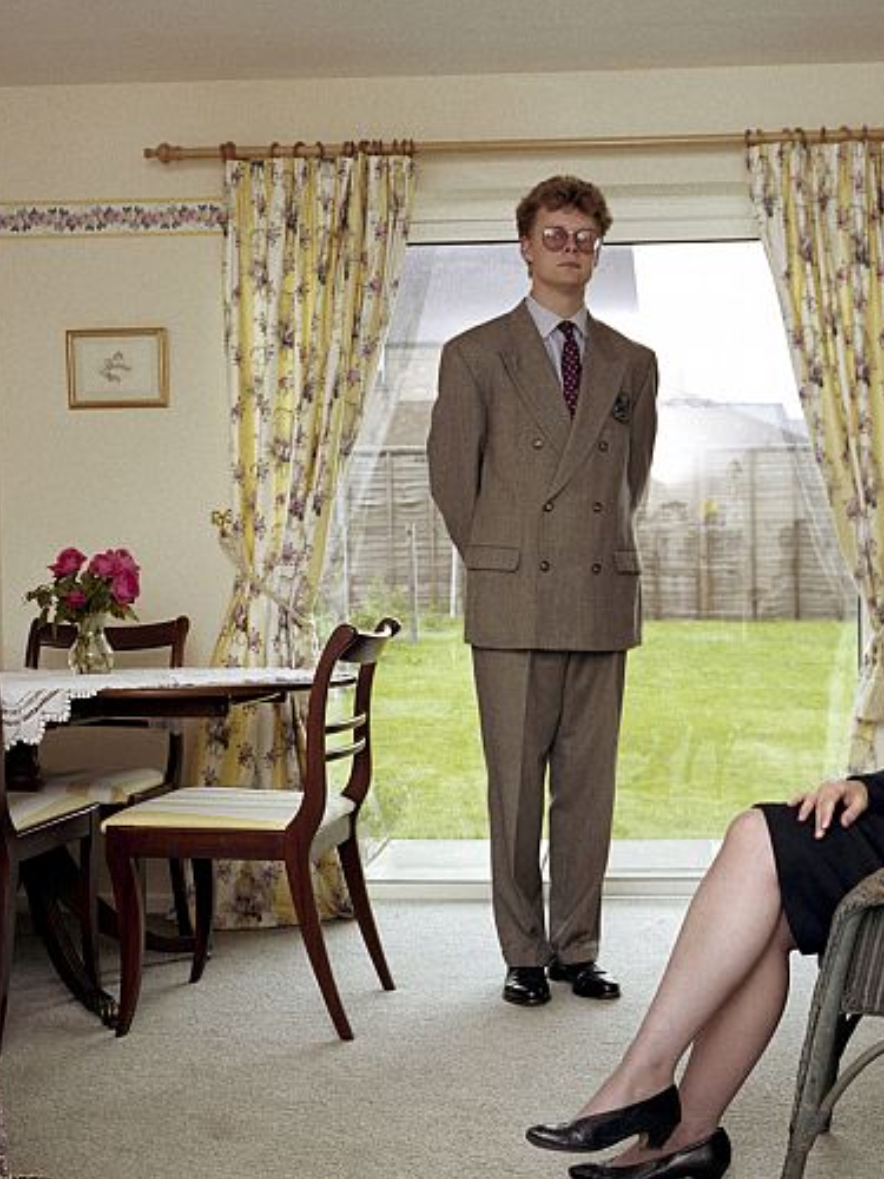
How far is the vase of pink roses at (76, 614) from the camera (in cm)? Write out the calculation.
Opposite edges: (81, 549), (81, 671)
Real size ≈ 29.0 cm
Size in pixels = 671 - 549 = 122 px
Focal length ≈ 1790 px
Distance from the camera = focal length × real size / size in pixels = 1790 × 29.0 / 122 = 425.5 cm
